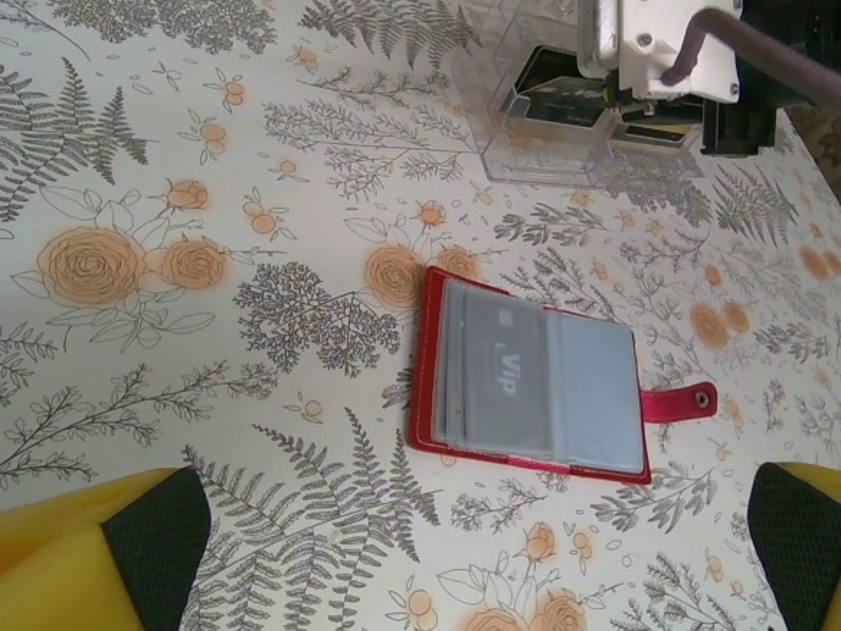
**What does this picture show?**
An open card holder with clear plastic sleeves lies on a floral-patterned surface, with yellow and black gripper fingers at the bottom corners and a clear plastic container and part of a machine at the top.

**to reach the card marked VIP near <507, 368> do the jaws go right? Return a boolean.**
true

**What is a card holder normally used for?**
It is used to store and carry cards.

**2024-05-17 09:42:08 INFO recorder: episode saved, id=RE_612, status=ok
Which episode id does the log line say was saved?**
RE_612

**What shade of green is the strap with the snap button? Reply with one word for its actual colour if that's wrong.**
Red

